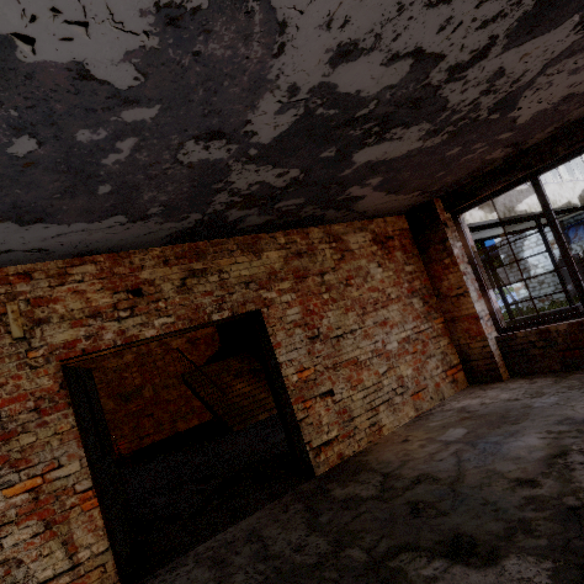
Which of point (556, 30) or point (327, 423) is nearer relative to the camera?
point (556, 30)

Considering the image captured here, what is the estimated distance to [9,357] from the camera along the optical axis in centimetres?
335

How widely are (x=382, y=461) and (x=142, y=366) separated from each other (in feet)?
32.6

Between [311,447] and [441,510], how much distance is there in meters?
1.94

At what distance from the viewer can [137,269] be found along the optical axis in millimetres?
4289

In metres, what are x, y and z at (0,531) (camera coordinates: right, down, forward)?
(-2.42, 1.99, 2.95)

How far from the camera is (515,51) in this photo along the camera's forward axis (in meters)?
3.23

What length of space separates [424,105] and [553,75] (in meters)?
1.36

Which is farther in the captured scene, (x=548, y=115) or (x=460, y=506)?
(x=548, y=115)

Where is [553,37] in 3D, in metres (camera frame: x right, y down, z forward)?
(1.93, -1.89, 3.25)

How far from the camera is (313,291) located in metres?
5.67

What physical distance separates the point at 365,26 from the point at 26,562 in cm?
461

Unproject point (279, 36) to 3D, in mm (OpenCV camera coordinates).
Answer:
(-80, -1334, 2147)

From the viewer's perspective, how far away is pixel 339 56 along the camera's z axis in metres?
2.49

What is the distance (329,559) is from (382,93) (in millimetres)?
3548

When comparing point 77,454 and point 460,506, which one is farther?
point 77,454

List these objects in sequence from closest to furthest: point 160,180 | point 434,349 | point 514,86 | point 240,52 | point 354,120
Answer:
point 240,52
point 160,180
point 354,120
point 514,86
point 434,349

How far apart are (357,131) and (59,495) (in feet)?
13.6

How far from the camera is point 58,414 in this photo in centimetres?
344

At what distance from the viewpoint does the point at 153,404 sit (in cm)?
1237

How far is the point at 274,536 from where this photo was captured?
357cm

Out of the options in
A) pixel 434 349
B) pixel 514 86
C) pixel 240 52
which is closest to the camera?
pixel 240 52

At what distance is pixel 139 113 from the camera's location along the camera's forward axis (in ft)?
7.51
